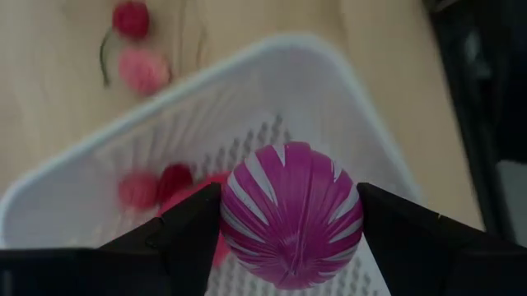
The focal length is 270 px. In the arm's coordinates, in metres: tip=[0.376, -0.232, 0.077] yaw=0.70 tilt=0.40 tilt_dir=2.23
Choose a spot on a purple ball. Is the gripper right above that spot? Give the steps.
Purple ball: pixel (291, 224)
Where the gripper would land: (290, 197)
Error right in the picture ≈ -0.002 m
Error up in the picture ≈ -0.007 m
Picture right, in the arm's axes = (cos(yaw), sin(yaw)) = (cos(0.70), sin(0.70)) = (0.765, 0.644)
Picture up, in the arm's axes = (-sin(yaw), cos(yaw)) = (-0.644, 0.765)
Move = error right × picture right + error up × picture up = -0.002 × (0.765, 0.644) + (-0.007) × (-0.644, 0.765) = (0.003, -0.007) m
Target = tip + move = (0.376, -0.232) + (0.003, -0.007) = (0.379, -0.239) m
Length of the move = √(0.003² + (-0.007)²) = 0.008 m
Lined up (within 0.02 m)? 0.008 < 0.02, so yes
